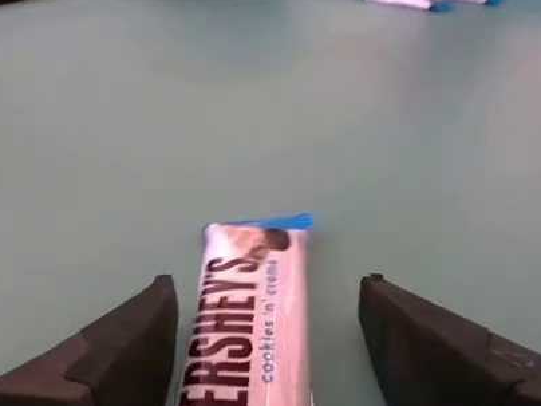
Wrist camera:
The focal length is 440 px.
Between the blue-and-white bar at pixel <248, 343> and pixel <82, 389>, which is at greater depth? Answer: The blue-and-white bar at pixel <248, 343>.
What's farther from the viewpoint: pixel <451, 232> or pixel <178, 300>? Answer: Pixel <451, 232>.
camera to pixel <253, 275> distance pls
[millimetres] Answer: 108 mm.
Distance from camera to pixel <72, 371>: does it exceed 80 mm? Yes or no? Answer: No.
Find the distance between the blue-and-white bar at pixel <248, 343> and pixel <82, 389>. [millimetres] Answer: 45 mm.
